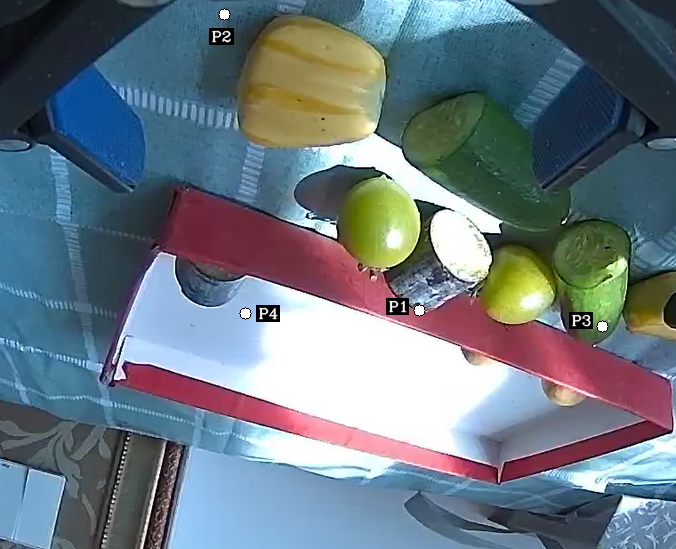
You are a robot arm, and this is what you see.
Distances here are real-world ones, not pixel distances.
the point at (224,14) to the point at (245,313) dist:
8 inches
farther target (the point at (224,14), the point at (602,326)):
The point at (602,326)
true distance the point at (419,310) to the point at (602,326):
3 inches
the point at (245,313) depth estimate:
15 inches
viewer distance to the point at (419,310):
12 inches
